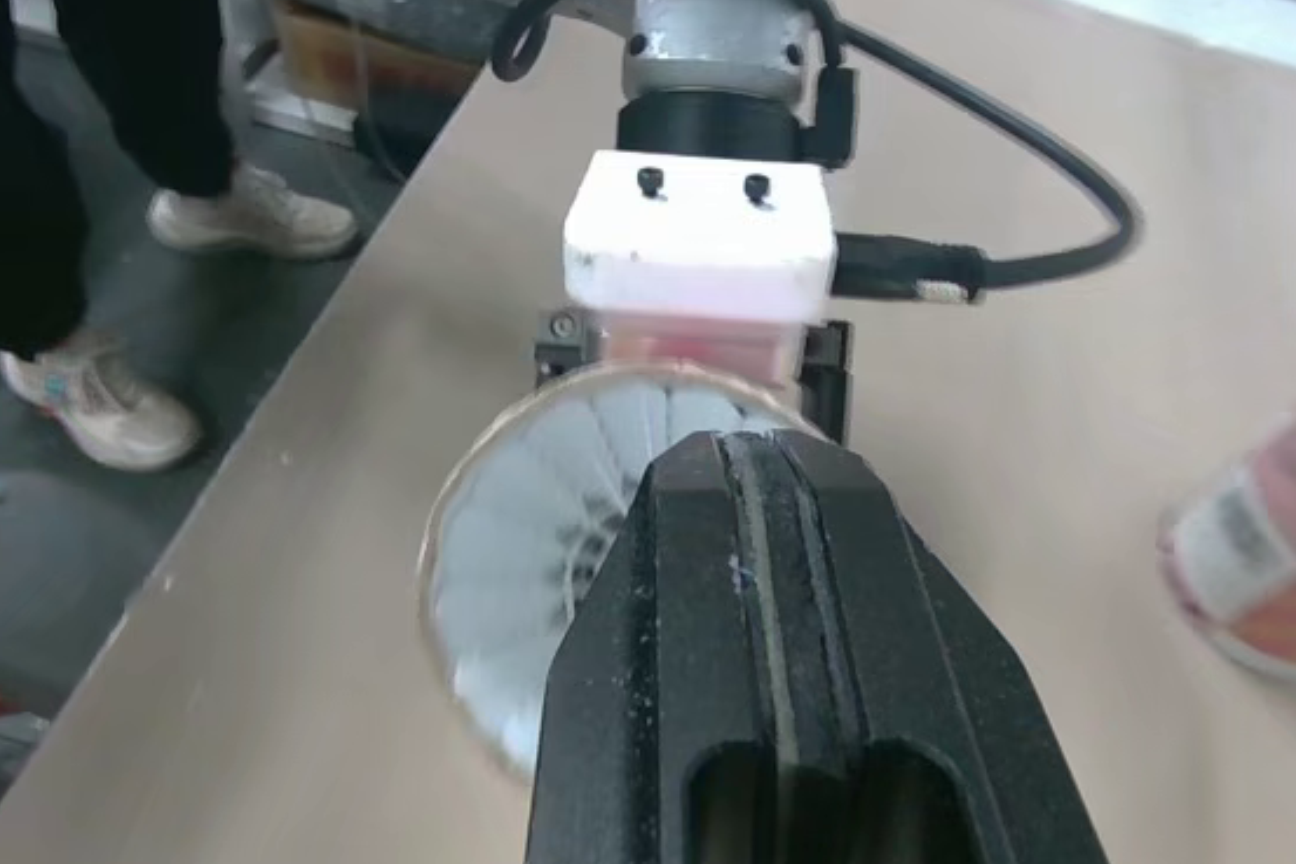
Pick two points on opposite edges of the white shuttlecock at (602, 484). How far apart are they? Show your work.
True span ≈ 5.5 cm
Edges: (447, 678), (697, 368)
Apparent span = √((697 - 447)² + (678 - 368)²) = 398 px
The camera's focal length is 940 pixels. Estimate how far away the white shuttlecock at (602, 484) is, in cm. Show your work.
Depth = focal length × true span / apparent span = 940 × 5.5 / 398 = 13.0 cm
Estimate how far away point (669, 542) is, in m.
0.070
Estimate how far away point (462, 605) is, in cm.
12.9
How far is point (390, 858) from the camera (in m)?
0.220
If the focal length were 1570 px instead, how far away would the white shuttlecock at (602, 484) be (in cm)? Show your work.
Depth = focal length × true span / apparent span = 1570 × 5.5 / 398 = 21.7 cm
